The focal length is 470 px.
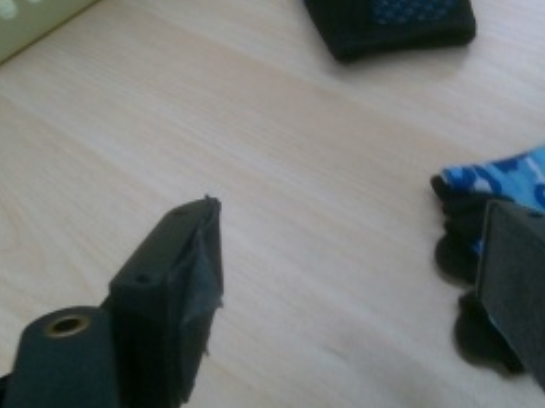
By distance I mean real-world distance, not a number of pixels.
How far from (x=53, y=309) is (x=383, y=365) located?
110 mm

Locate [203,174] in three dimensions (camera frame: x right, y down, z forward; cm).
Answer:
(-2.7, -1.1, 18.7)

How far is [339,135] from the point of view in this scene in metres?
0.190

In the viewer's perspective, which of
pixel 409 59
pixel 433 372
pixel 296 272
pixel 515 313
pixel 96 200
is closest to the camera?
pixel 515 313

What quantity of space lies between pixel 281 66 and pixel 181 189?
7.7cm

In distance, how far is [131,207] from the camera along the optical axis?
18.2cm

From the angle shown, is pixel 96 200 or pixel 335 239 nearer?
pixel 335 239

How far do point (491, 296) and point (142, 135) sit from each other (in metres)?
0.155

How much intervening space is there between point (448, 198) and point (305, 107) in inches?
2.94

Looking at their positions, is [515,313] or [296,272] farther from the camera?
[296,272]

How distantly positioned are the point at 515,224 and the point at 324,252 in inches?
3.27

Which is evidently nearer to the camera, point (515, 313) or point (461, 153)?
point (515, 313)

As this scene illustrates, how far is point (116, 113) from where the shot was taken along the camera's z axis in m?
0.211

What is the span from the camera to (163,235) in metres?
0.083

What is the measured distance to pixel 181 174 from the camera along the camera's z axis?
0.618 ft

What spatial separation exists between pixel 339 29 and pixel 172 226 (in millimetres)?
157

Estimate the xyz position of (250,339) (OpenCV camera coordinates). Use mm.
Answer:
(-6, 42, 148)

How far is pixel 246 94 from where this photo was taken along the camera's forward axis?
8.23 inches

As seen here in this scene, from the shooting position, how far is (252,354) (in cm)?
14.6

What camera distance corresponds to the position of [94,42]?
0.791ft

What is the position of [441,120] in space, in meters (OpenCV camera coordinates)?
(0.070, -0.034, 0.188)

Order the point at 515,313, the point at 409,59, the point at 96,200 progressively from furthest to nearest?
1. the point at 409,59
2. the point at 96,200
3. the point at 515,313

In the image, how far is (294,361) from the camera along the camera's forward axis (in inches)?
5.63
